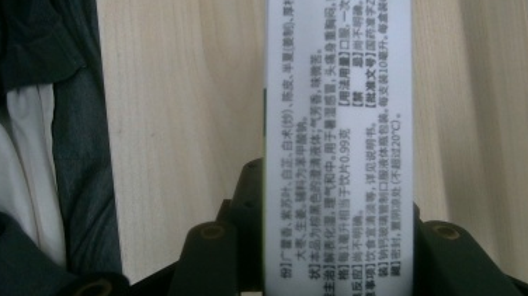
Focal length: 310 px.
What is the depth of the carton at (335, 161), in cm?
6.9
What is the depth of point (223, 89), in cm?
15.1
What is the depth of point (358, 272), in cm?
6.6
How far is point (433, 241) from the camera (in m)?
0.069
